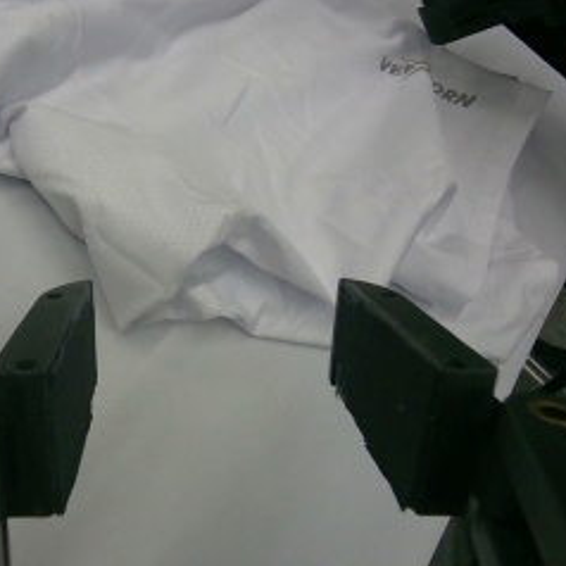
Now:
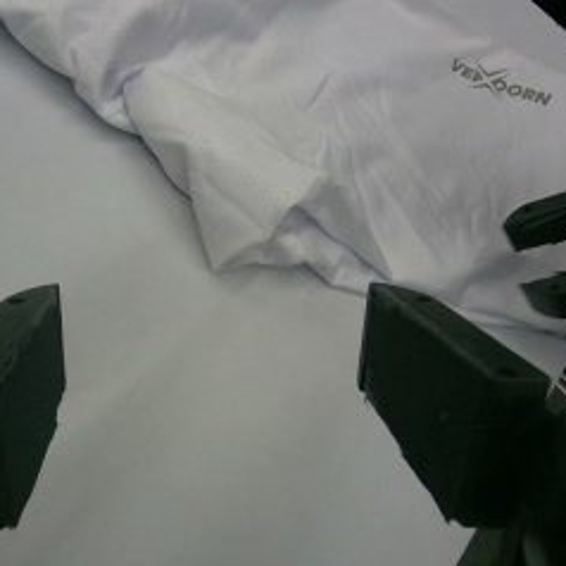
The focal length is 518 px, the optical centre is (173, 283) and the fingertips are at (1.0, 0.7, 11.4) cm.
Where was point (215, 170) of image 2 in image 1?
[107, 224]
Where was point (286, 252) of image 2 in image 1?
[197, 307]
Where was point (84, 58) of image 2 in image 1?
out of view
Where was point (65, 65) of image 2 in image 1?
out of view
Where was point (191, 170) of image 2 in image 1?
[83, 224]
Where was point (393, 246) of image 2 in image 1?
[329, 273]
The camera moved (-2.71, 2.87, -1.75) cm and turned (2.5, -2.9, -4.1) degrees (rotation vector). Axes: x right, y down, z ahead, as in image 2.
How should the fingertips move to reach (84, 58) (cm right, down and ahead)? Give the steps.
In image 1: out of view, so can't triangulate
Estimated depth ≈ 20.3 cm
Right of the camera = (x - centre x) · depth / focal length = (84 - 173) · 20.3 / 518 = -3.5 cm
Down from the camera = (y - centre y) · depth / focal length = (58 - 283) · 20.3 / 518 = -8.8 cm
From the fingertips = (right, down, depth) - fingertips = (-3.5, -8.8, 20.3) - (1.0, 0.7, 11.4) = (-4.5, -9.5, 8.9) cm
Would the fingertips close on that exact spot? no
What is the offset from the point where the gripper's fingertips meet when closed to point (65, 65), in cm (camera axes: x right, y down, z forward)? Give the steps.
In image 1: out of view, so can't triangulate
Estimated depth ≈ 20.5 cm
Right of the camera = (x - centre x) · depth / focal length = (65 - 173) · 20.5 / 518 = -4.3 cm
Down from the camera = (y - centre y) · depth / focal length = (65 - 283) · 20.5 / 518 = -8.6 cm
From the fingertips = (right, down, depth) - fingertips = (-4.3, -8.6, 20.5) - (1.0, 0.7, 11.4) = (-5.3, -9.3, 9.1) cm
Would the fingertips close on that exact spot? no
